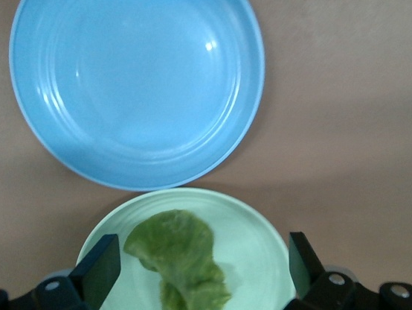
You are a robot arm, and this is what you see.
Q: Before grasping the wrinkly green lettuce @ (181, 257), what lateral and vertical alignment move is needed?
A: 2.5 cm to the left / 5.6 cm down
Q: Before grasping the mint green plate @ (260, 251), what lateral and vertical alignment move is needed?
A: 4.5 cm to the right / 6.4 cm down
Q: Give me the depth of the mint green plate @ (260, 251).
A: 27.1 cm
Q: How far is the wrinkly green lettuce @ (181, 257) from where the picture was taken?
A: 24.4 cm
